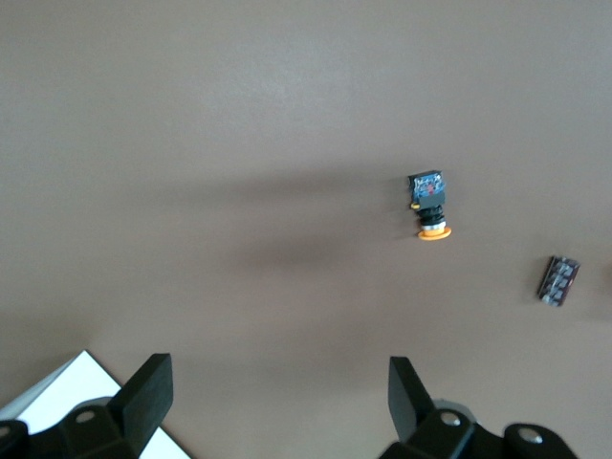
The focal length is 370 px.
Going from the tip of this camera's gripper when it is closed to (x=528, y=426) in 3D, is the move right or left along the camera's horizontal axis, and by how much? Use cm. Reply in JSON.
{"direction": "right", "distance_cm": 7.0}

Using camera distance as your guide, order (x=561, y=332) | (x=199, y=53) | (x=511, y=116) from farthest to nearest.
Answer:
1. (x=561, y=332)
2. (x=511, y=116)
3. (x=199, y=53)

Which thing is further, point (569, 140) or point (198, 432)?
point (198, 432)

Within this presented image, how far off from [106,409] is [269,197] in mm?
356

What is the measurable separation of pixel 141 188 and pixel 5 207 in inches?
6.70

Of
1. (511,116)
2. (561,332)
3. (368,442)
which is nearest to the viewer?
(511,116)

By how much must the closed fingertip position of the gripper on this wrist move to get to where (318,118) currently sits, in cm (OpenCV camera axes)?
(2.3, -19.2, 27.0)

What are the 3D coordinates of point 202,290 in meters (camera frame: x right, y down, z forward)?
(-0.140, 0.078, 0.489)

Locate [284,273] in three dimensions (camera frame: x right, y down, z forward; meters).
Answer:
(-0.031, 0.055, 0.486)

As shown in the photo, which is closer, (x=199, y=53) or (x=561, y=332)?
(x=199, y=53)

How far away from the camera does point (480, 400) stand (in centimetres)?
55.4

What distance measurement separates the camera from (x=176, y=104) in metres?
0.424

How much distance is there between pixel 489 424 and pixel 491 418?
0.011 meters

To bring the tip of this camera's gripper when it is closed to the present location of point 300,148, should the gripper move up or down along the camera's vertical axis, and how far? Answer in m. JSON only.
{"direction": "up", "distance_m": 0.158}

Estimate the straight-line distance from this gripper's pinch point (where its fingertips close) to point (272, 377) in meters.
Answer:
0.398

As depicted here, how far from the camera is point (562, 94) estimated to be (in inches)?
17.13

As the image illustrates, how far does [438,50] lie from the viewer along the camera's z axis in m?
0.417

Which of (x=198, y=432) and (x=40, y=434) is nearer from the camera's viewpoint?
(x=40, y=434)

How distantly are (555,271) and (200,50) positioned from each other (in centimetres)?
51.6

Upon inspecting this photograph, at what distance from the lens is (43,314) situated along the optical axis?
0.490 m

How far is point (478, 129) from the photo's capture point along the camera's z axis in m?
0.443

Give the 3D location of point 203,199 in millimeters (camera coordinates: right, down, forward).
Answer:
(-130, -39, 456)

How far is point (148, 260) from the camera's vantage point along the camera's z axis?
0.475 m

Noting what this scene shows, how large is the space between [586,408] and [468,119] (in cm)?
48.9

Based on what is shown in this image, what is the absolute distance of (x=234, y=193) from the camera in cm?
45.5

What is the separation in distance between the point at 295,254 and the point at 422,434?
38.3 cm

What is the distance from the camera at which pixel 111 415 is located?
10.9 cm
